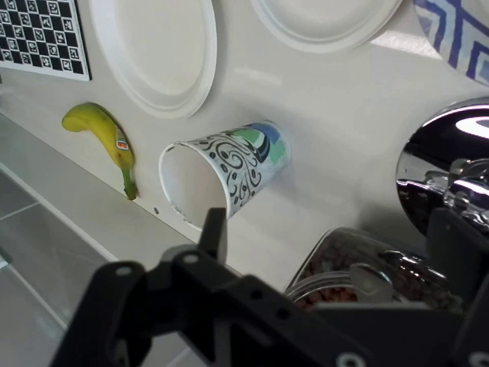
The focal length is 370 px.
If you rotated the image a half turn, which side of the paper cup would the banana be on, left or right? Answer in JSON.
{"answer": "right"}
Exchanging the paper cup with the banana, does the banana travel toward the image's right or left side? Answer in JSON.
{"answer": "right"}
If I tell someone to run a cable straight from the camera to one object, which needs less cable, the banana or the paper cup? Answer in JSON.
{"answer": "the paper cup"}
